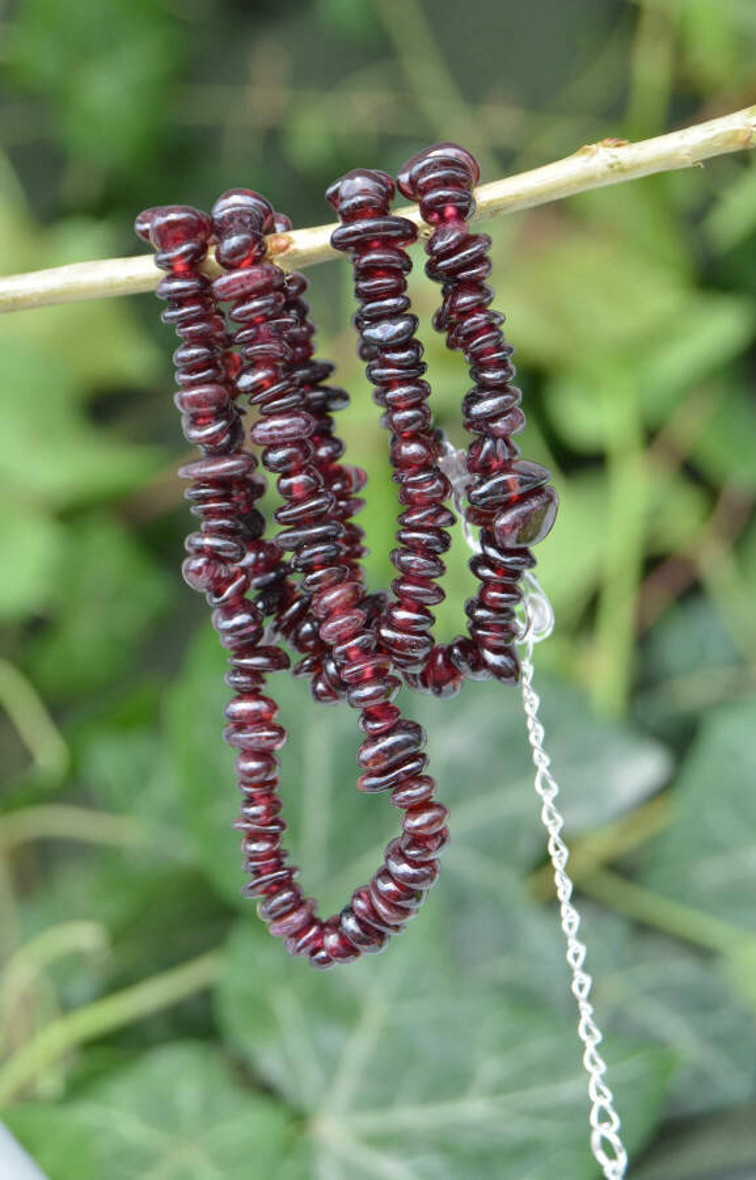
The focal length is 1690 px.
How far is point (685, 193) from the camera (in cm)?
30.3
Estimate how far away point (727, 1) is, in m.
0.28
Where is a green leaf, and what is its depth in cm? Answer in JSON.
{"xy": [456, 766], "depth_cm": 25.2}
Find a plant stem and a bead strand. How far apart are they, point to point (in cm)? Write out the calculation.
Plant stem: at (621, 550), depth ≈ 28.9 cm
Bead strand: at (340, 631), depth ≈ 17.8 cm
Offset across the image ≈ 4.7 cm
Depth offset = 28.9 - 17.8 = 11.1 cm
Total distance = √(offset across the image² + depth offset²) = √(4.7² + 11.1²) = 12.1 cm
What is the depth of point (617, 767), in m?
0.25
